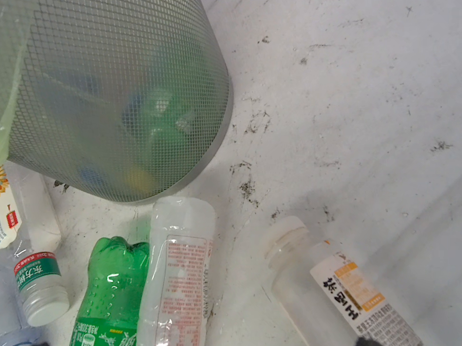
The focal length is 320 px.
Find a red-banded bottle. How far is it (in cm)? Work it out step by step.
Position in the image: (177, 304)
Opposite edges: (137, 330), (204, 336)
Apparent size = √((204 - 137)² + (336 - 330)²) = 67 px
Actual size ≈ 5.3 cm
Distance = focal length × actual size / apparent size = 320 × 5.3 / 67 = 25.3 cm
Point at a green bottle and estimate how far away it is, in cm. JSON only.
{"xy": [107, 325], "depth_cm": 25.8}
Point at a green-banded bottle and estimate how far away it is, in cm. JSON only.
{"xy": [37, 275], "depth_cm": 32.3}
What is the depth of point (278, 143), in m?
0.31
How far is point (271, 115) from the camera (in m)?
0.32
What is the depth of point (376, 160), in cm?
26.7
